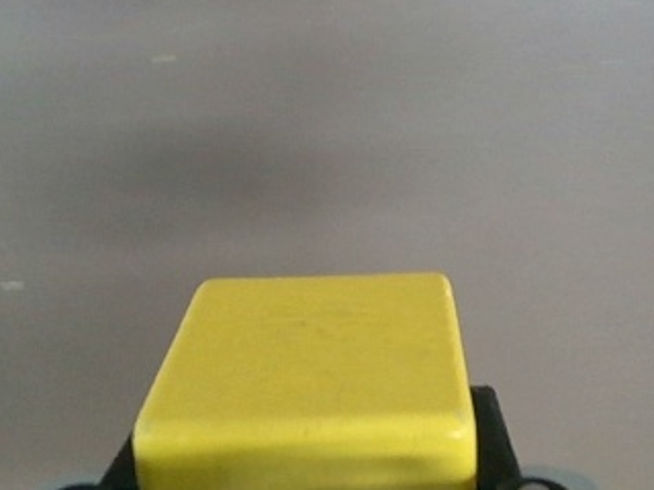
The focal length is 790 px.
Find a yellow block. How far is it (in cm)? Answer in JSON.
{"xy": [305, 433], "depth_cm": 11.3}
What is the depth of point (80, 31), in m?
0.38
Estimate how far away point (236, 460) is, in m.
0.11
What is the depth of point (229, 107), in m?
0.39
